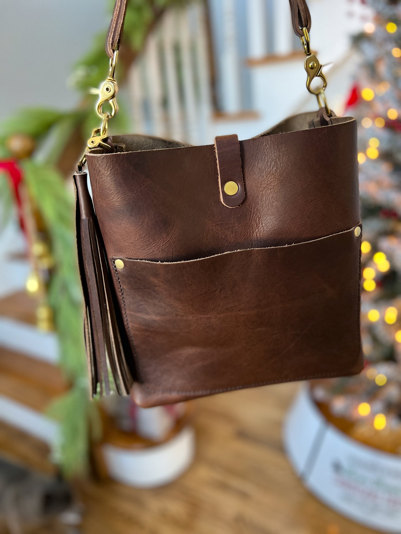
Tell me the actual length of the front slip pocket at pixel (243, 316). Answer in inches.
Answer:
approximately 8.9 inches
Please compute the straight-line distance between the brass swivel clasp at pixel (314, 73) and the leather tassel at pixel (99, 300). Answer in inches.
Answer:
approximately 11.5 inches
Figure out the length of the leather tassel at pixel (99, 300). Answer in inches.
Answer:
approximately 8.6 inches
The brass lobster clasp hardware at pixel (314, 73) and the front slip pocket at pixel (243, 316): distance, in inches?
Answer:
approximately 9.2 inches
